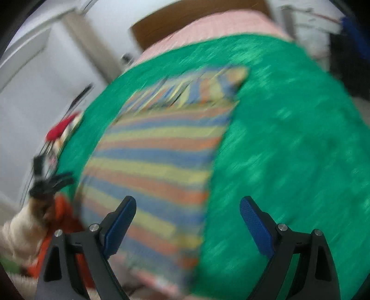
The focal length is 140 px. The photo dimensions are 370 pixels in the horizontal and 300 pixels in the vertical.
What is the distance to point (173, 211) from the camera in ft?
0.587

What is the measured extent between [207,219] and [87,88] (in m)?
2.724

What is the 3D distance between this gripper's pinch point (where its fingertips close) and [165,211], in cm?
7.2

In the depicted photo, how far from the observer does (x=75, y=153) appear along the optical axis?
451 millimetres

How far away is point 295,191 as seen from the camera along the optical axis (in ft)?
0.434

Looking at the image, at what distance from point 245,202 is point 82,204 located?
1.185 ft

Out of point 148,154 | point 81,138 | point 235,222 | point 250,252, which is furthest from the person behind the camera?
point 81,138

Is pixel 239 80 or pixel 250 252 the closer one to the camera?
pixel 250 252

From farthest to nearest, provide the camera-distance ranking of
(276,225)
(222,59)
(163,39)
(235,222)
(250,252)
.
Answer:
(163,39)
(222,59)
(235,222)
(250,252)
(276,225)

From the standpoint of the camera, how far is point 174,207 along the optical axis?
0.593 ft

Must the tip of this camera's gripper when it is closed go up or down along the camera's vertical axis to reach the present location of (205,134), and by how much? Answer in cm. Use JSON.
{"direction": "up", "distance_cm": 7.4}

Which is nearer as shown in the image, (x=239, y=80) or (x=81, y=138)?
(x=239, y=80)

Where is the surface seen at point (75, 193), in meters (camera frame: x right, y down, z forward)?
(-0.318, 0.105, 0.302)

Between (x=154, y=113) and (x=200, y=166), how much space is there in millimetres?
212

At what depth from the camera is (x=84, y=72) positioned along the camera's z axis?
158.6cm

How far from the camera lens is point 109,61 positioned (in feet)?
5.739

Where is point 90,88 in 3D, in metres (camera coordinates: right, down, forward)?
(-1.679, -1.196, 1.808)

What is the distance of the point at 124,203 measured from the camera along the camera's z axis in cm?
9.5

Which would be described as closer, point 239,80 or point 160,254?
point 160,254

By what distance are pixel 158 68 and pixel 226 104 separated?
0.577m

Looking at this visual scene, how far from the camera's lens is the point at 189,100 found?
315 mm

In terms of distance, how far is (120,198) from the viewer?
22.6cm

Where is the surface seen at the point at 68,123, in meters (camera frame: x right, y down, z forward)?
(-0.775, -0.221, 0.661)

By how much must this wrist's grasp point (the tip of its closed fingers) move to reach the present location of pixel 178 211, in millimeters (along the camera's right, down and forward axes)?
(-12, 35, 47)

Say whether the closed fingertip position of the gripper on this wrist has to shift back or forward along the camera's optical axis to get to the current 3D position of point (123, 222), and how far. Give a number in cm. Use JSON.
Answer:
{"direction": "back", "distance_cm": 4.8}

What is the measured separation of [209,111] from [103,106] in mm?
631

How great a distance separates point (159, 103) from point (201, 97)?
5.08 inches
